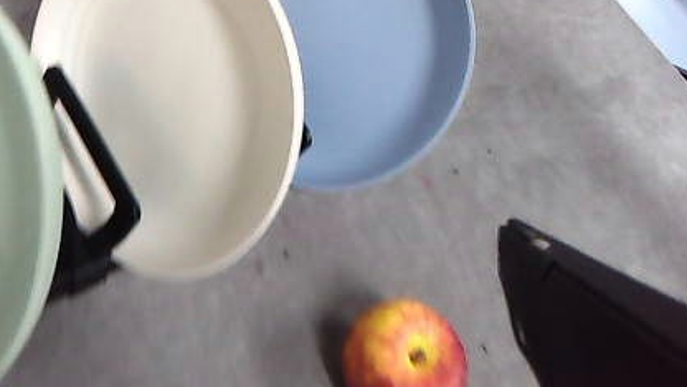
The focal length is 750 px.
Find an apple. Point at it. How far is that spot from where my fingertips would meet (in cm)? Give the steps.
Where the fingertips would meet: at (247, 248), depth ≈ 13.3 cm
Apple: at (403, 353), depth ≈ 44.7 cm
Ahead = object depth − fingertip depth = 44.7 − 13.3 = 31.4 cm
Right of the fingertips ≈ 9.2 cm
Down from the fingertips ≈ 12.5 cm
Straight-line distance = √(ahead² + right² + down²) = √(31.4² + 9.2² + 12.5²) = 35.0 cm
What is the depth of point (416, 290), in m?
0.56
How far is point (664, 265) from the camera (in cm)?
68.4
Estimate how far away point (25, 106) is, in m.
0.31
